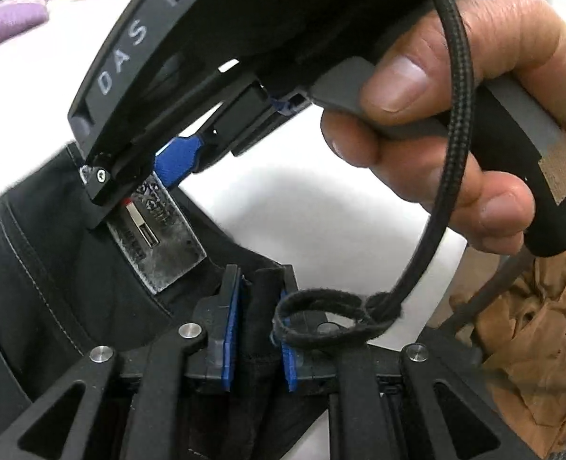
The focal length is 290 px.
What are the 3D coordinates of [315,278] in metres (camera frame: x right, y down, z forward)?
(0.024, 0.036, 0.214)

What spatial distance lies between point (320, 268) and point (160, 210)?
12.2cm

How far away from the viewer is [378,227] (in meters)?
0.248

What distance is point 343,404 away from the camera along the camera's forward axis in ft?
0.195

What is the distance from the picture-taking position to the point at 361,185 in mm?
273

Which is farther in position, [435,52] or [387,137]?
[387,137]

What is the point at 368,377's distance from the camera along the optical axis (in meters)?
0.067

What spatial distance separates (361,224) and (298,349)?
0.180m

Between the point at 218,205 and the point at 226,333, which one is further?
the point at 218,205

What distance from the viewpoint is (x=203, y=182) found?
0.252 meters

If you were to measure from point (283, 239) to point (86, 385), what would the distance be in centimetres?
18.4

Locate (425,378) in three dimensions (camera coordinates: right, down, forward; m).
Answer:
(0.040, 0.042, 0.066)

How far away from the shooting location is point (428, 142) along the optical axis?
7.3 centimetres

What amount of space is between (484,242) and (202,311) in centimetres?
9.7

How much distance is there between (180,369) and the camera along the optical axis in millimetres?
67

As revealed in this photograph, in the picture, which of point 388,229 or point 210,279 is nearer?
point 210,279

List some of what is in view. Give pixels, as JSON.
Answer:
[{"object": "black cable", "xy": [463, 84]}, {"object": "grey label", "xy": [163, 240]}, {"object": "white bed", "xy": [305, 216]}]

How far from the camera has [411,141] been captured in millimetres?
76
